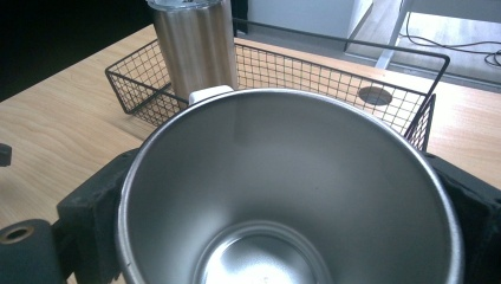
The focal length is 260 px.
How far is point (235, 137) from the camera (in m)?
0.094
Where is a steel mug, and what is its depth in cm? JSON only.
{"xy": [288, 189], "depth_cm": 10.4}
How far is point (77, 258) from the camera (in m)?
0.061
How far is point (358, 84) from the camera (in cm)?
42.1
